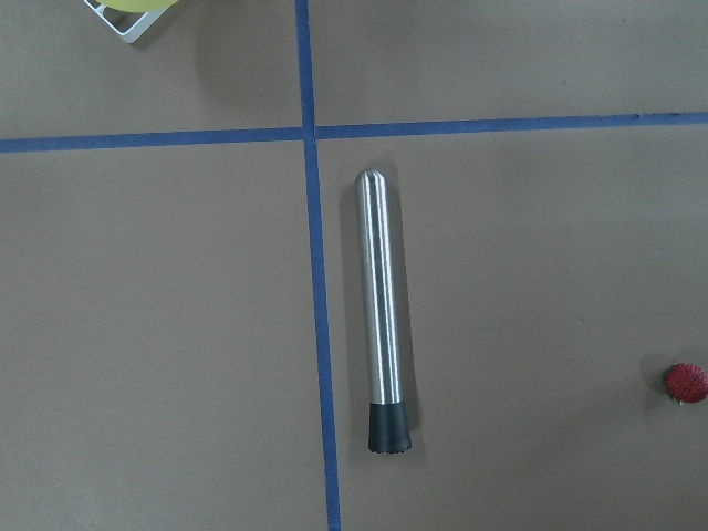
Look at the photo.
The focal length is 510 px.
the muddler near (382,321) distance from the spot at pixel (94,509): 10.0 inches.
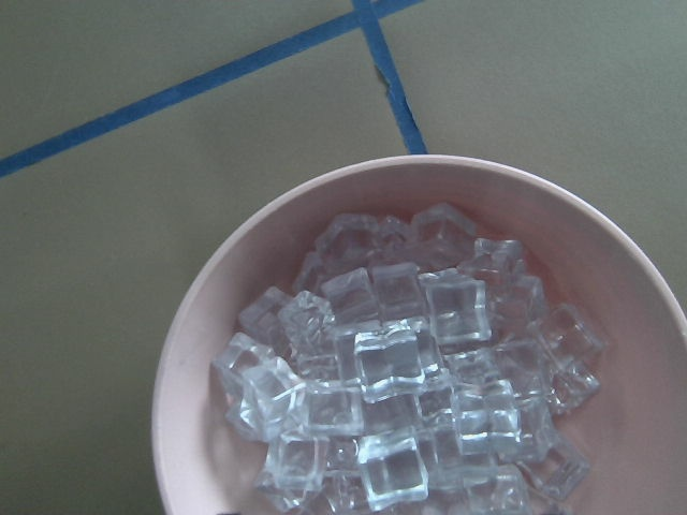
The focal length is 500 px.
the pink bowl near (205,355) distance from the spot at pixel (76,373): 5.1 inches.
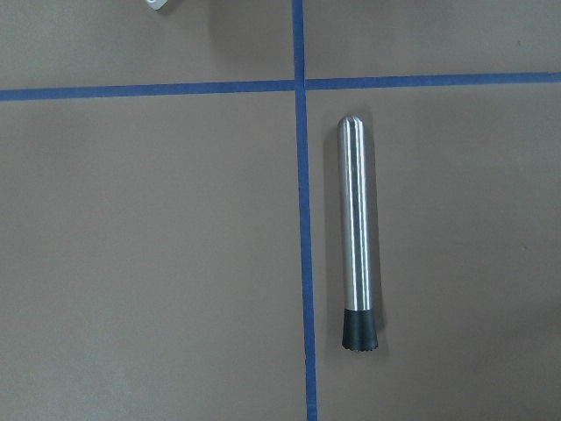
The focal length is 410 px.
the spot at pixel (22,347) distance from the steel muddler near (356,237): 12.8 inches.
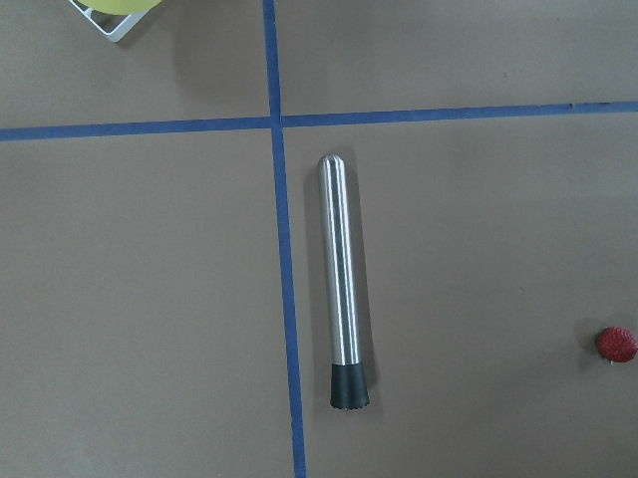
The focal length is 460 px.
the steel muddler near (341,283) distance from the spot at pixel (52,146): 10.3 inches.
